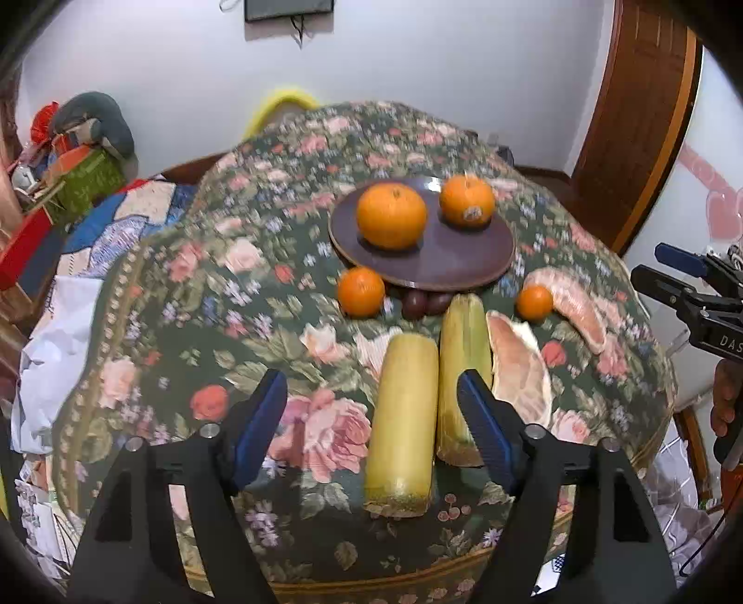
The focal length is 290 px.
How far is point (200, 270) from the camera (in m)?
0.234
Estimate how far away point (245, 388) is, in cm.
16.3
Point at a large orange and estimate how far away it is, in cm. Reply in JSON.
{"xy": [390, 213], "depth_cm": 23.8}
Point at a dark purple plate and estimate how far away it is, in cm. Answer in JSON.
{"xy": [450, 259], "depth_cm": 26.8}
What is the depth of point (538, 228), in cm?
32.1
